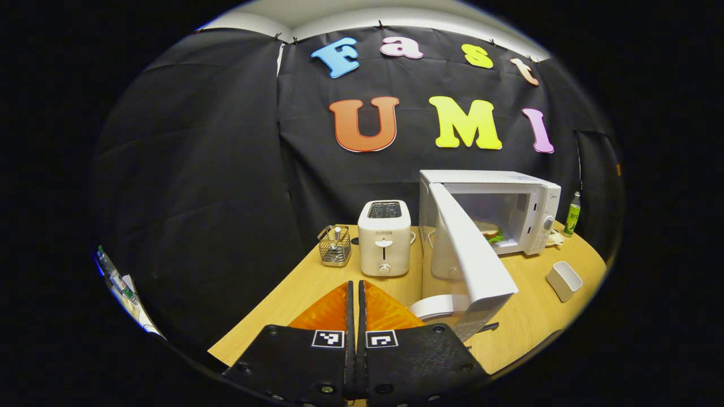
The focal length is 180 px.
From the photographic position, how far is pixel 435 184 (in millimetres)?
345

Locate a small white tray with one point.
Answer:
[564, 281]

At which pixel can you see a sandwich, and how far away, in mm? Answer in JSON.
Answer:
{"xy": [490, 231], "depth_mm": 390}

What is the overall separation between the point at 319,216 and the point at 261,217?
26.0 centimetres

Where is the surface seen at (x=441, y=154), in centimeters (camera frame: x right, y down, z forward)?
(35.0, -25.6, 69.4)

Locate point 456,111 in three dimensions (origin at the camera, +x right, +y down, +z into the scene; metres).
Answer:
(0.438, -0.494, 0.626)

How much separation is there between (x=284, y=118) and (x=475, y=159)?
0.90 metres

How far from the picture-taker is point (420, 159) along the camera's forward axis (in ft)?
2.33

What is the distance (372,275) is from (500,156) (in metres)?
0.82

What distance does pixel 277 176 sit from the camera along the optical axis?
27.59 inches

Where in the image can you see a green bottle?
[573,213]

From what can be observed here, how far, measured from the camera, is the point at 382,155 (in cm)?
71.6

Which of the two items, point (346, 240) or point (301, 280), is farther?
point (346, 240)

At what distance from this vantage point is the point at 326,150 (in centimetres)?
72.1

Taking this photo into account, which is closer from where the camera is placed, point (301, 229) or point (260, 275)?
point (260, 275)

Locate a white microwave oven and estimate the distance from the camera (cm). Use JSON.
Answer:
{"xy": [509, 210], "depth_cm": 41.8}

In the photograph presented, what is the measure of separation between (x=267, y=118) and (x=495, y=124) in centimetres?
103.9

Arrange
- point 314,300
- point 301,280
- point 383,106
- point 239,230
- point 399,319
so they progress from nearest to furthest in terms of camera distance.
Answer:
1. point 399,319
2. point 314,300
3. point 301,280
4. point 239,230
5. point 383,106

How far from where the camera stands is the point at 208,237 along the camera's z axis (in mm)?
465

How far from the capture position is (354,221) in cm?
80.3

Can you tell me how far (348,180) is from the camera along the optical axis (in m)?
0.75

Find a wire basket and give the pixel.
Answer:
[335,246]

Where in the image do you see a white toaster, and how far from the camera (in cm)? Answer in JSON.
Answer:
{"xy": [384, 237], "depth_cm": 35.7}
